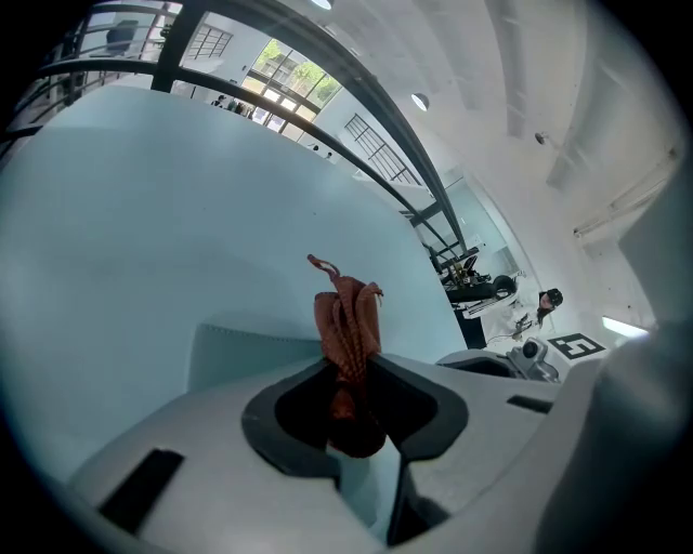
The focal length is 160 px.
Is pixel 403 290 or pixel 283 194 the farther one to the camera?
pixel 403 290

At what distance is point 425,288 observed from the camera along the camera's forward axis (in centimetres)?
47.4

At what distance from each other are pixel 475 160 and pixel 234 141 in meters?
5.212

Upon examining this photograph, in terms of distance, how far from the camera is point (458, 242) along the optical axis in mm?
1999

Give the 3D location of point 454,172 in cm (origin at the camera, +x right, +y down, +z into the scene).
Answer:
(330.5, -318.4, 404.6)

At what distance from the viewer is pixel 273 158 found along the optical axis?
9.48 inches

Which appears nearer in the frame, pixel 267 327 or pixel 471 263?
pixel 267 327

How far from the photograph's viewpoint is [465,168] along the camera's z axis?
3416 millimetres

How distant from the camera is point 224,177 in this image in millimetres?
154

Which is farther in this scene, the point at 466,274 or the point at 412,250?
the point at 466,274

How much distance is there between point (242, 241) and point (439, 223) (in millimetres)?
6239

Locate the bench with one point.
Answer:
(162, 216)

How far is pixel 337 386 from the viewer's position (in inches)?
3.55

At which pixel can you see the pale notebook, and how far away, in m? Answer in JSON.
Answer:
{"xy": [234, 357], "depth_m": 0.092}

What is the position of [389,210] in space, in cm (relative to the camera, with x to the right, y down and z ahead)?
(16.5, -25.5, 60.7)

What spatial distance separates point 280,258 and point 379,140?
6429mm

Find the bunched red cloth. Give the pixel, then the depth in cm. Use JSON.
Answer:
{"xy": [347, 325], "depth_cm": 9.7}

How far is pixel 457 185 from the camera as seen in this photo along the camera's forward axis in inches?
176.69

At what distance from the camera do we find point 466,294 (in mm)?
1040

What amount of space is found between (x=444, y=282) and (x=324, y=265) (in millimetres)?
1719
